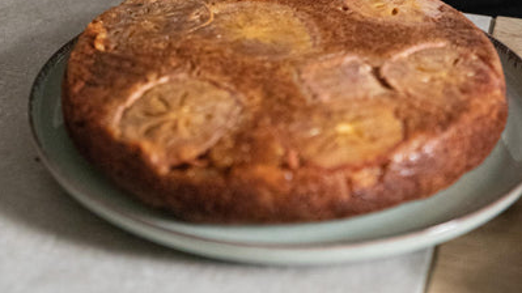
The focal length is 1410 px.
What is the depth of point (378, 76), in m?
0.782
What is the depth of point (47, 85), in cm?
83.2
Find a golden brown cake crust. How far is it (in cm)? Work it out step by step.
Location: (283, 96)
Endpoints: (63, 96), (503, 96)
Span in the image = 503 - 63 = 440 px
Actual span ≈ 24.0 cm
Distance from the camera = focal length · actual span / span in the image = 1410 · 24.0 / 440 = 76.9 cm
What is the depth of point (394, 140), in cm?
73.6
